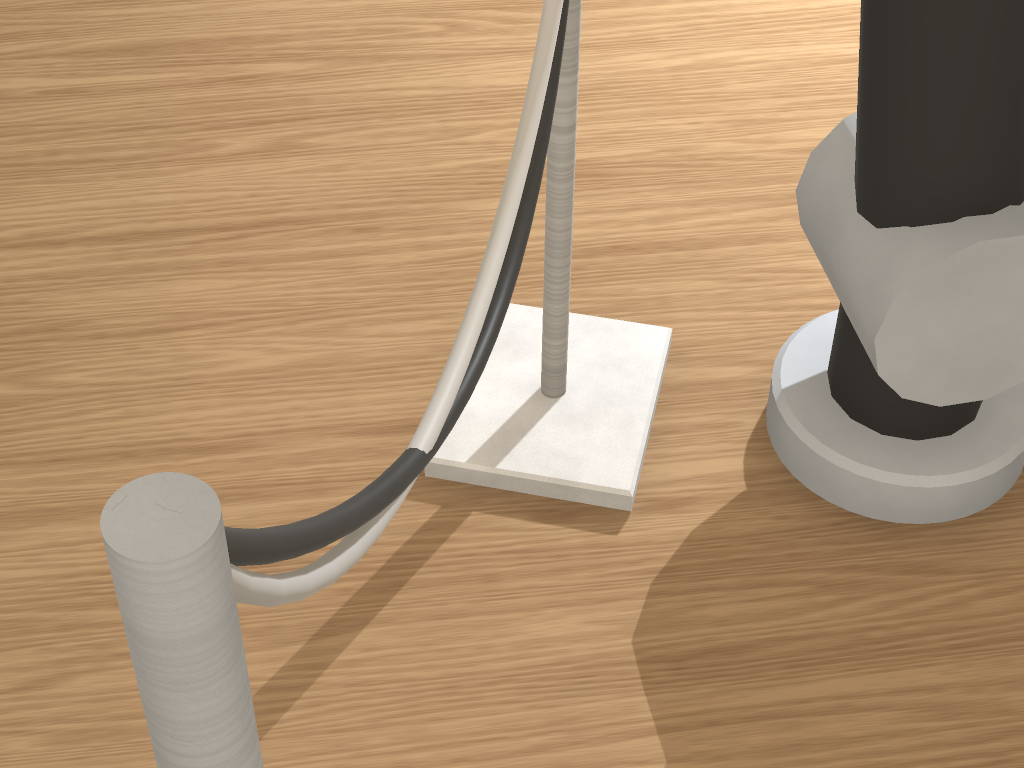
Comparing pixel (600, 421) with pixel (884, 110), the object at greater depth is pixel (600, 421).
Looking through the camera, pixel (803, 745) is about seventy-eight centimetres away.
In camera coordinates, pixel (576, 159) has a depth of one hundred nine centimetres.
